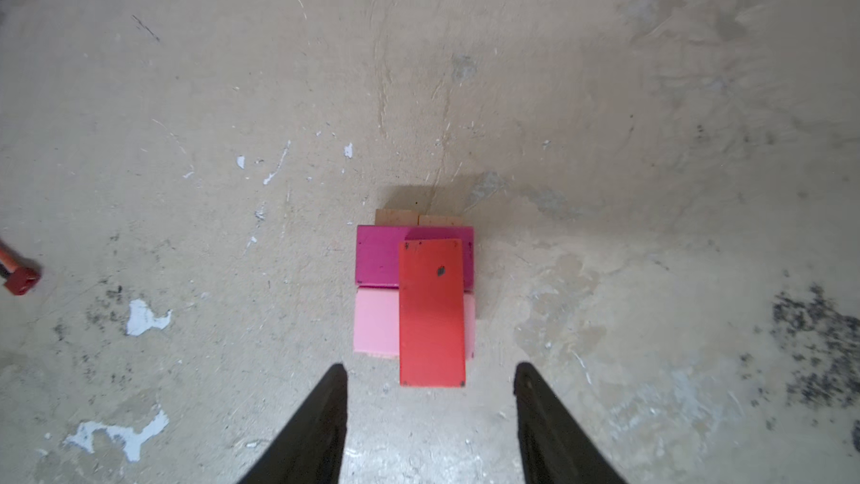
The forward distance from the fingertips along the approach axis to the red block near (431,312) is 4.6 cm.
